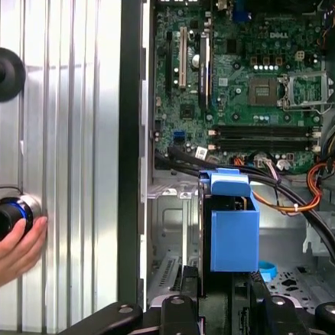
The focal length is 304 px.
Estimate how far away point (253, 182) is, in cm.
40.9
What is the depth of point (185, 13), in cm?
44.3
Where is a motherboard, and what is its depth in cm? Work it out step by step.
Location: (250, 87)
Opposite edges: (234, 159), (244, 20)
Span in pixels = √((244 − 234)² + (159 − 20)²) = 139 px
Actual span ≈ 20.5 cm
Depth = focal length × actual span / span in pixels = 304 × 20.5 / 139 = 44.8 cm
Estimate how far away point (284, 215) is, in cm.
46.1
